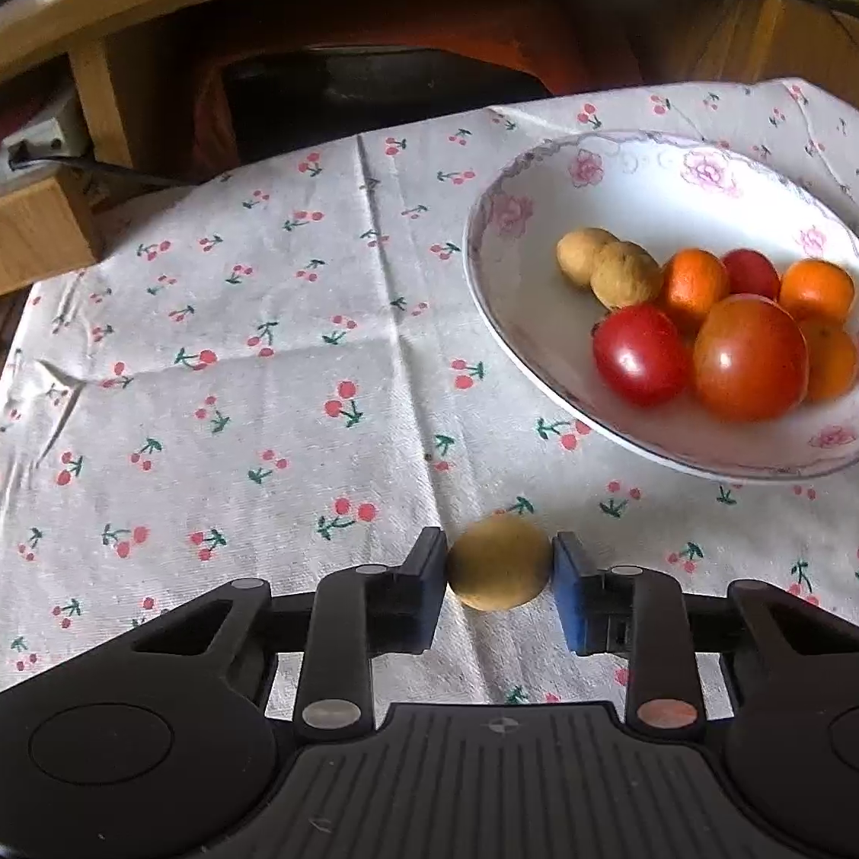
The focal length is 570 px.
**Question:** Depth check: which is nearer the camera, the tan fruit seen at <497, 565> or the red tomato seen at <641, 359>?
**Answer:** The tan fruit.

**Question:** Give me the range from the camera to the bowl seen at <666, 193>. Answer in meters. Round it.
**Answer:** 0.25 m.

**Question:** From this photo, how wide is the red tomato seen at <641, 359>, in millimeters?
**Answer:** 28 mm.

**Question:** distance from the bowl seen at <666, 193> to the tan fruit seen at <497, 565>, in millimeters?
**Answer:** 198 mm.

